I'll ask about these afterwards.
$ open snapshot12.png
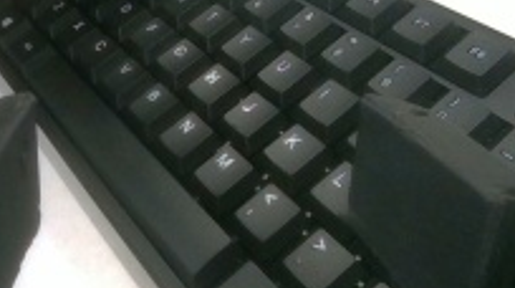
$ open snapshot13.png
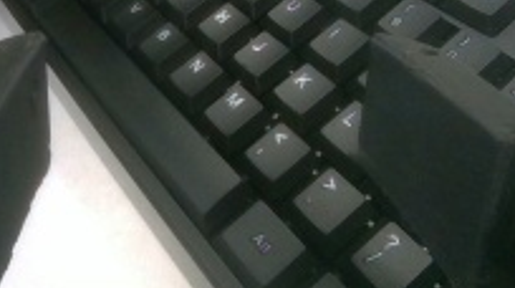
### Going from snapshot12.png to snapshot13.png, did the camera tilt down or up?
Down

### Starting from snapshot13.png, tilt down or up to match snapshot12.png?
Up

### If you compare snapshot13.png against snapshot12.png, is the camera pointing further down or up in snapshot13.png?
Down

